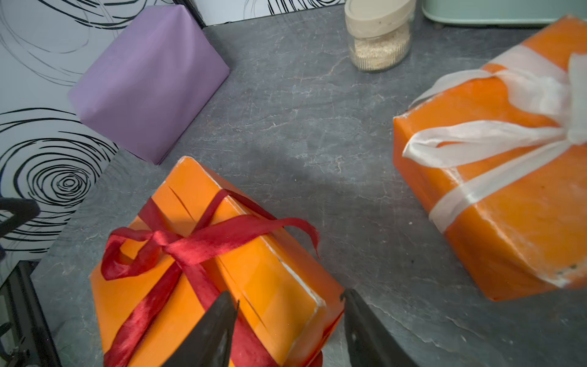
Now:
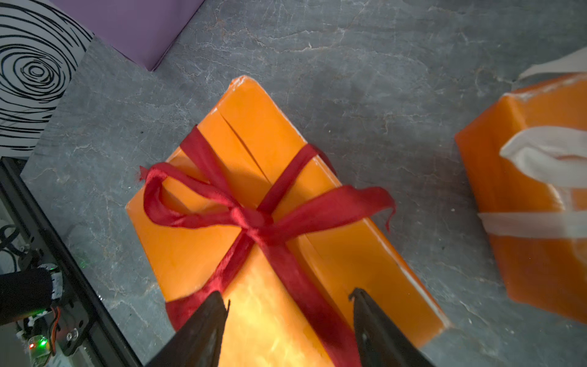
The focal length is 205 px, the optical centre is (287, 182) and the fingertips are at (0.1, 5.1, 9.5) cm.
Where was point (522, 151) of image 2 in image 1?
[412, 148]
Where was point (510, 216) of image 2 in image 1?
[438, 206]
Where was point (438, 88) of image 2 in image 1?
[371, 132]
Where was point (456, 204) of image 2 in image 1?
[411, 217]
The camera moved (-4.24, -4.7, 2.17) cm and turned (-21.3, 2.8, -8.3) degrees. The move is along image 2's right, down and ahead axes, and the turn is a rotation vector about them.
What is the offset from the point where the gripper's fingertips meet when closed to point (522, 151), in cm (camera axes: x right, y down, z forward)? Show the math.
In image 1: (412, 148)
Lens distortion: small
With the camera's turn undone = (412, 148) rotated by (21.3, -2.8, 8.3) degrees = (423, 84)
Shift in x = 423 - 522 = -99 px
Pixels from centre = 423 - 287 = 136 px
Depth = (focal length × move right - pixels from centre × move ahead) / shift = (205 × (-4.24) - 136 × 2.17) / (-99) = (-869.2 - 295.12) / (-99) = -1164.32 / (-99) = 11.8 cm
Right of the camera = (x - centre x) × depth / focal length = (522 - 287) × 11.8 / 205 = 13.5 cm
Down from the camera = (y - centre y) × depth / focal length = (151 - 182) × 11.8 / 205 = -1.8 cm
Offset = (right, down, depth) - fingertips = (13.5, -1.8, 11.8) - (0.1, 5.1, 9.5) = (13.4, -6.9, 2.3) cm
If I closed now, would that point be between the fingertips? no
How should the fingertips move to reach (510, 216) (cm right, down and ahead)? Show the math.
In image 1: (438, 206)
Lens distortion: small
With the camera's turn undone = (438, 206) rotated by (21.3, -2.8, 8.3) degrees = (425, 150)
Shift in x = 425 - 510 = -85 px
Pixels from centre = 425 - 287 = 138 px
Depth = (focal length × move right - pixels from centre × move ahead) / shift = (205 × (-4.24) - 138 × 2.17) / (-85) = (-869.2 - 299.46) / (-85) = -1168.66 / (-85) = 13.7 cm
Right of the camera ≈ 15.0 cm
Down from the camera ≈ 2.1 cm
Offset = (right, down, depth) - fingertips = (15.0, 2.1, 13.7) - (0.1, 5.1, 9.5) = (14.9, -3.0, 4.2) cm
If I closed now, would that point be between the fingertips? no
